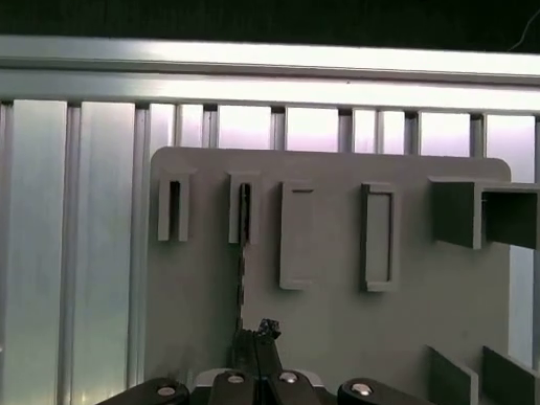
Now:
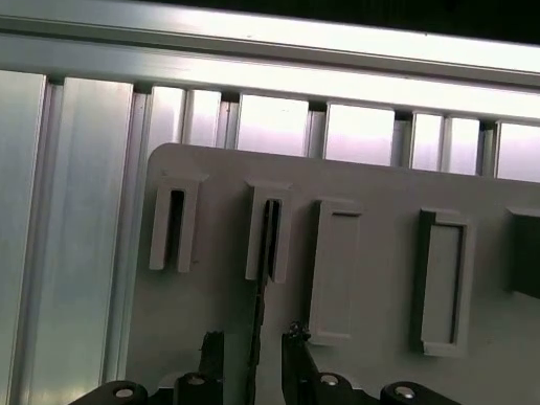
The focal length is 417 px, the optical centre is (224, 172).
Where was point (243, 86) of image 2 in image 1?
[220, 99]
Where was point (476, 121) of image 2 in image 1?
[402, 113]
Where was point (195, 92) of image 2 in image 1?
[183, 106]
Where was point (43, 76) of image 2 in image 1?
[64, 102]
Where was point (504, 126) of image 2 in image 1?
[424, 114]
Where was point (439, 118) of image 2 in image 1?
[373, 112]
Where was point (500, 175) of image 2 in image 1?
[422, 152]
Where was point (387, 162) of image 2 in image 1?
[335, 149]
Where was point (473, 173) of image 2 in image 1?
[401, 152]
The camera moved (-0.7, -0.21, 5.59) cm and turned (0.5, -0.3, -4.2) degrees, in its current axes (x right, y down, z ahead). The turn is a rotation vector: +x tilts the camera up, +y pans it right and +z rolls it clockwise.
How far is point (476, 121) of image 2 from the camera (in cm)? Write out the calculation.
Same point in image 1: (402, 113)
Lens distortion: small
With the camera's turn undone = (402, 113) rotated by (-0.5, 0.3, 4.2) degrees = (408, 130)
Shift in x = 408 - 476 = -68 px
Pixels from centre = 408 - 224 = 184 px
Depth = (focal length * move right - pixels from centre * move ahead) / shift = (417 * (-0.7) - 184 * 5.59) / (-68) = (-291.9 - 1028.56) / (-68) = -1320.46 / (-68) = 19.4 cm
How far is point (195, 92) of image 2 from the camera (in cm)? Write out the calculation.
Same point in image 1: (183, 106)
Lens distortion: small
With the camera's turn undone = (183, 106) rotated by (-0.5, 0.3, 4.2) degrees = (190, 107)
Shift in y = 107 - 92 = 15 px
Pixels from centre = 107 - 172 = -65 px
Depth = (focal length * move down - pixels from centre * move ahead) / shift = (417 * (-0.21) - (-65) * 5.59) / 15 = (-87.57 - (-363.35)) / 15 = 275.78 / 15 = 18.4 cm
